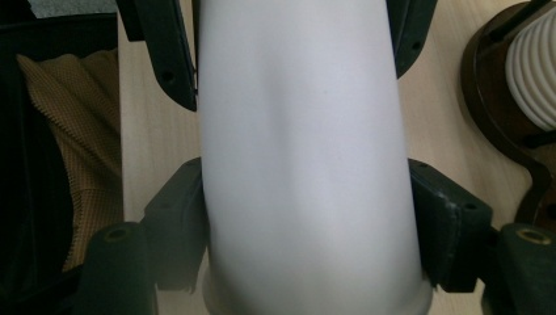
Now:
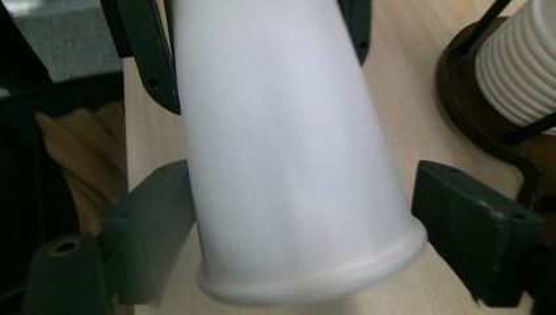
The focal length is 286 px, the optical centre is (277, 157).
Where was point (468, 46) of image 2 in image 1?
[504, 33]
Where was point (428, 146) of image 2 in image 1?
[441, 139]
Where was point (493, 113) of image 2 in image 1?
[516, 111]
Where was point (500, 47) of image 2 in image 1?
[541, 39]
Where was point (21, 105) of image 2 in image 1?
[0, 42]
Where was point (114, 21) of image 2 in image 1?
moved
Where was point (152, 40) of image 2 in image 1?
moved
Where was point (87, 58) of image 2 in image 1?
out of view
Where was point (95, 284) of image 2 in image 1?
on the gripper
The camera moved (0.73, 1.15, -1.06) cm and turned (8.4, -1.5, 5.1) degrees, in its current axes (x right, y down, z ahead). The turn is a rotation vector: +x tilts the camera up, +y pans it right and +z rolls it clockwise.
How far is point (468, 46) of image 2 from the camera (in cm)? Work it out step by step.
Match in image 1: (504, 33)
Lens distortion: small
With the camera's turn undone = (504, 33) rotated by (-8.4, 1.5, -5.1) degrees = (494, 59)
Disparity in x = 494 − 468 = 26 px
Pixels from centre = 494 − 277 = 217 px
Depth = (focal length × move right − pixels from centre × move ahead) / disparity = (286 × 0.73 − 217 × (-1.06)) / 26 = (208.78 − (-230.02)) / 26 = 438.8 / 26 = 16.9 cm
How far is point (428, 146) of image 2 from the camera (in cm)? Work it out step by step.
Match in image 1: (441, 139)
Lens distortion: small
With the camera's turn undone = (441, 139) rotated by (-8.4, 1.5, -5.1) degrees = (450, 166)
Disparity in x = 450 − 428 = 22 px
Pixels from centre = 450 − 277 = 173 px
Depth = (focal length × move right − pixels from centre × move ahead) / disparity = (286 × 0.73 − 173 × (-1.06)) / 22 = (208.78 − (-183.38)) / 22 = 392.16 / 22 = 17.8 cm
